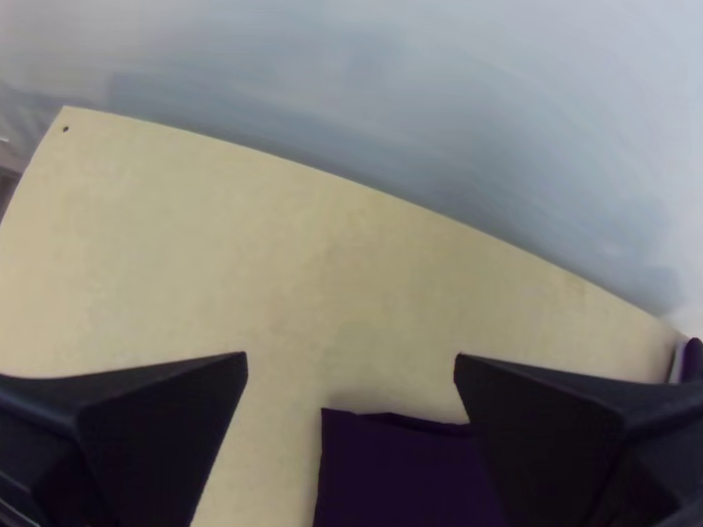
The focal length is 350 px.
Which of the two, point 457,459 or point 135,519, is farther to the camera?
point 457,459

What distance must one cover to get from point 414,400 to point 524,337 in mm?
137

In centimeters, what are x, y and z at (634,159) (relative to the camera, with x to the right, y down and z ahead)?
(34.3, -12.9, 31.2)

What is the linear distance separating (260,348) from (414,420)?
0.135 meters

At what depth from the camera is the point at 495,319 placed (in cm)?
31.1

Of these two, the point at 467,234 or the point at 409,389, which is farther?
the point at 467,234

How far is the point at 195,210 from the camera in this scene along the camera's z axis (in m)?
0.257

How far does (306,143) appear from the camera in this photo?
442mm

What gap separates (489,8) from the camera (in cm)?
22.1

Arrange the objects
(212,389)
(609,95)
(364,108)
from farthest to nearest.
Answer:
(364,108), (609,95), (212,389)

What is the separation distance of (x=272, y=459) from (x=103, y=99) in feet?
1.716

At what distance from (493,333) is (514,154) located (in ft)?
0.728

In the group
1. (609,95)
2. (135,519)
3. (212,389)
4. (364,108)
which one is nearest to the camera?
(135,519)

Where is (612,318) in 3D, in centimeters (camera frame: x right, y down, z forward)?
(34.8, 7.0, 37.2)

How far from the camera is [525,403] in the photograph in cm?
6.8

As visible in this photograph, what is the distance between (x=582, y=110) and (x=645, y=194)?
186 mm

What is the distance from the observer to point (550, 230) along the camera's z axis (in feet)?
1.632

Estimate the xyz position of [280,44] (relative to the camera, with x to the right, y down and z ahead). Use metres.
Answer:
(-0.072, -0.224, 0.304)

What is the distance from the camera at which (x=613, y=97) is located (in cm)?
25.3

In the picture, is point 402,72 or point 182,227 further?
point 402,72

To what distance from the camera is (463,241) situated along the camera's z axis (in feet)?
1.058

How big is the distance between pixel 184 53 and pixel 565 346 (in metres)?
0.543

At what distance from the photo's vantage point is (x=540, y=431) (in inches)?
2.42
